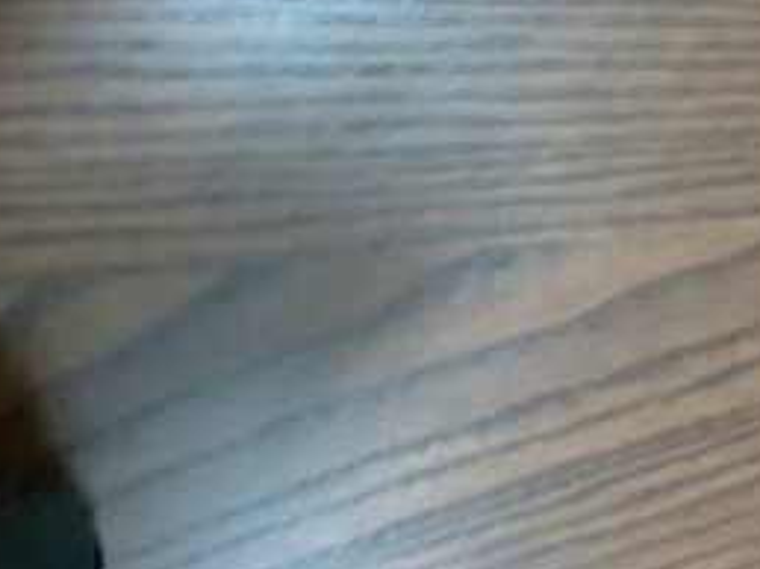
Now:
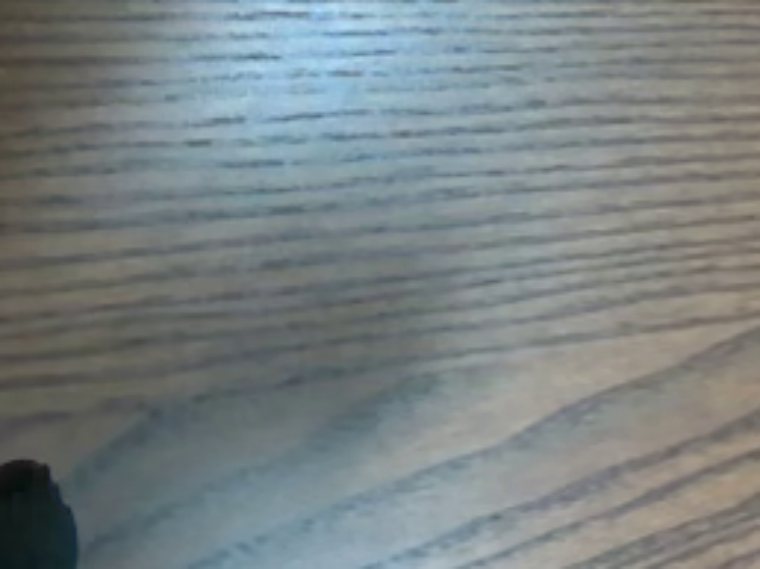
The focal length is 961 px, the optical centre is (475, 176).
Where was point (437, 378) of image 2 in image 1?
[515, 252]
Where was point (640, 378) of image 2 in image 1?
[707, 263]
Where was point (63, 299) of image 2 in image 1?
[152, 149]
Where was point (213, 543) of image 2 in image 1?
[289, 405]
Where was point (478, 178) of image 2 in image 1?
[566, 51]
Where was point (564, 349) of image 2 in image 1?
[636, 229]
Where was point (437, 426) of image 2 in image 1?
[511, 299]
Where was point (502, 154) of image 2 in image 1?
[591, 28]
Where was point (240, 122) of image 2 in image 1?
out of view
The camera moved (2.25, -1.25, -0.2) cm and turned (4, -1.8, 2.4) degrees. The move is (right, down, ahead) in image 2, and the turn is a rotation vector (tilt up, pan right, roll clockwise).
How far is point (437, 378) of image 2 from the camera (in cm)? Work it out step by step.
Match in image 1: (515, 252)
Lens distortion: small
Without the rotation = (515, 252) rotated by (-4, 1.8, -2.4) degrees = (550, 318)
Parallax in x = 550 - 437 = 113 px
Pixels from centre = 550 - 475 = 75 px
Depth = (focal length * move right - pixels from centre * move ahead) / parallax = (961 * 2.25 - 75 * (-0.2)) / 113 = (2162.25 - (-15)) / 113 = 2177.25 / 113 = 19.3 cm
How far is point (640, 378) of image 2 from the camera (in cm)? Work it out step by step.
Match in image 1: (707, 263)
Lens distortion: small
Without the rotation = (707, 263) rotated by (-4, 1.8, -2.4) degrees = (746, 322)
Parallax in x = 746 - 640 = 106 px
Pixels from centre = 746 - 475 = 271 px
Depth = (focal length * move right - pixels from centre * move ahead) / parallax = (961 * 2.25 - 271 * (-0.2)) / 106 = (2162.25 - (-54.2)) / 106 = 2216.45 / 106 = 20.9 cm
